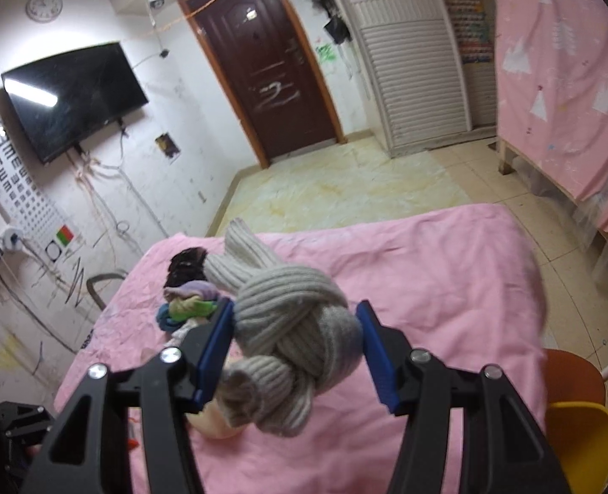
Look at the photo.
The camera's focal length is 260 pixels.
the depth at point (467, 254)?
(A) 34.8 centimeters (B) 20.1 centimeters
(B)
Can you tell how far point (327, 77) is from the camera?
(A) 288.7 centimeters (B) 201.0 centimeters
(B)
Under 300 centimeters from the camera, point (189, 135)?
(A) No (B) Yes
(B)
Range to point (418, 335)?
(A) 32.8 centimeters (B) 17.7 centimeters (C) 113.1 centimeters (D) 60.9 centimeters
(B)
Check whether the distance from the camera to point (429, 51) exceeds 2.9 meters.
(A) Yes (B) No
(B)
